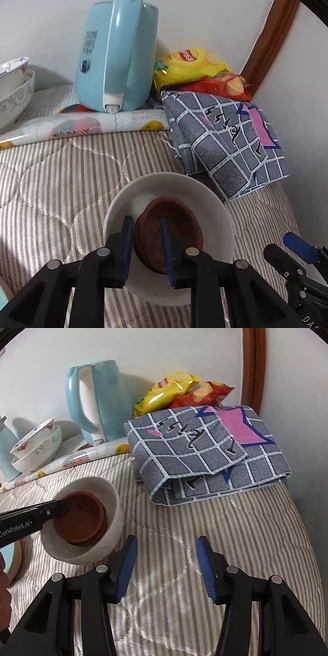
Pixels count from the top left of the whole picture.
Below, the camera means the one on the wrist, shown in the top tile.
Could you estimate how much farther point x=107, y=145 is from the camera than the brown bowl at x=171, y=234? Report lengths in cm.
Just about 13.9 cm.
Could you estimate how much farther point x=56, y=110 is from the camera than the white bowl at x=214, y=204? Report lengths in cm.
Just about 8.6 cm.
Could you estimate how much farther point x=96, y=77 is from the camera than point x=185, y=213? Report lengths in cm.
Just about 6.4 cm.
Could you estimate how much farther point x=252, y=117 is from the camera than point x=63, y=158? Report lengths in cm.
Just about 10.1 cm.
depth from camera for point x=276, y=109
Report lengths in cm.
40.9 cm from the camera.
